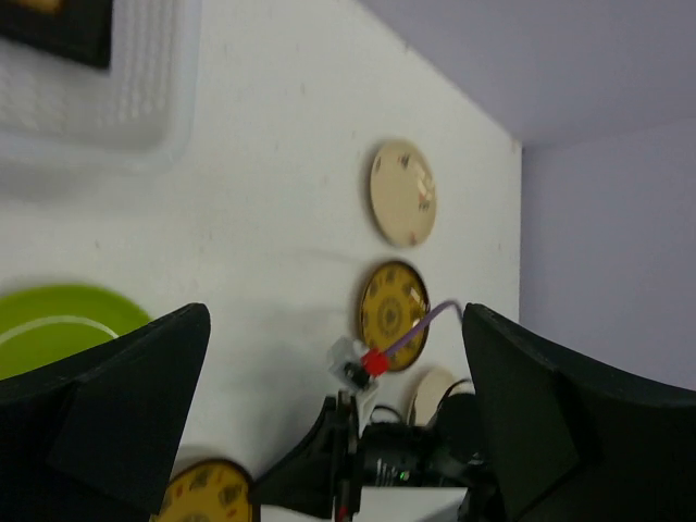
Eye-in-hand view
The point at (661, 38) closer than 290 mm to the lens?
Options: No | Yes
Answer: No
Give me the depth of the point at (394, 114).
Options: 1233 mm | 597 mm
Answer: 597 mm
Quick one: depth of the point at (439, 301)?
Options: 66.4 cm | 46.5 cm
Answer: 66.4 cm
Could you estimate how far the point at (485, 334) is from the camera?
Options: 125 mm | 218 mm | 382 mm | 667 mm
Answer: 125 mm
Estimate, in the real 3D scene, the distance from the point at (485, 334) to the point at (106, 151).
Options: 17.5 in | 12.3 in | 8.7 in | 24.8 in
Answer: 8.7 in
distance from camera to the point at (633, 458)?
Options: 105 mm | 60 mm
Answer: 60 mm
